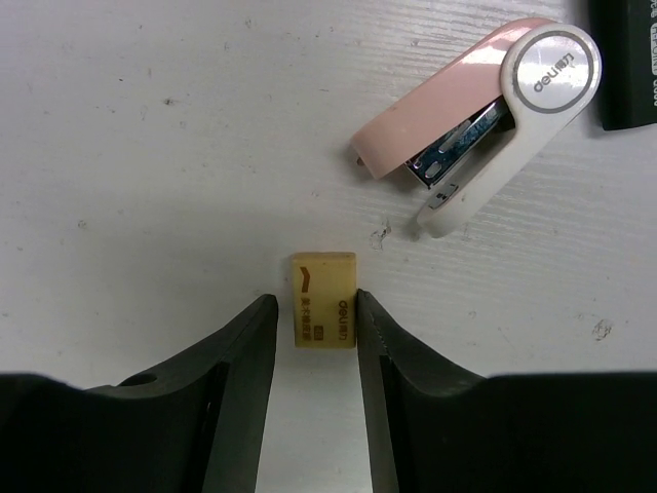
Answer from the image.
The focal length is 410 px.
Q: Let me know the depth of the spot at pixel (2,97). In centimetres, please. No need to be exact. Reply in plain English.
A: The range from the camera to the spot at pixel (2,97) is 14 cm.
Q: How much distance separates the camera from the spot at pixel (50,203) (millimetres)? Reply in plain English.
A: In camera coordinates, the spot at pixel (50,203) has a depth of 152 mm.
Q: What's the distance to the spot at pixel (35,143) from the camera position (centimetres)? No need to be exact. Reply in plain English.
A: Measured from the camera, the spot at pixel (35,143) is 15 cm away.
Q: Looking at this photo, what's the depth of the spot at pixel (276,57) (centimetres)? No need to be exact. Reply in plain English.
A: The camera is separated from the spot at pixel (276,57) by 13 cm.
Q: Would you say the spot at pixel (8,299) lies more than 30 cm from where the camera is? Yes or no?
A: No.
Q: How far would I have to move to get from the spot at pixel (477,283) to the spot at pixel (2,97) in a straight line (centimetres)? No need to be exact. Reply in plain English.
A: Taking depth into account, the spot at pixel (477,283) and the spot at pixel (2,97) are 18 cm apart.
